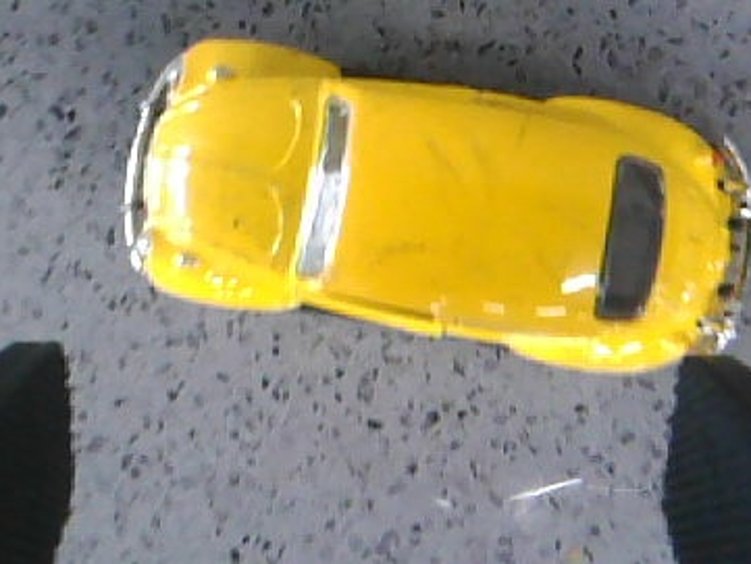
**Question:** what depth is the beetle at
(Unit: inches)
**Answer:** approximately 6.4 inches

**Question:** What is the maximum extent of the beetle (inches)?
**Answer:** approximately 4.6 inches

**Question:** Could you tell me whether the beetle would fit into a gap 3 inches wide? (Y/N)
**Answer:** Y

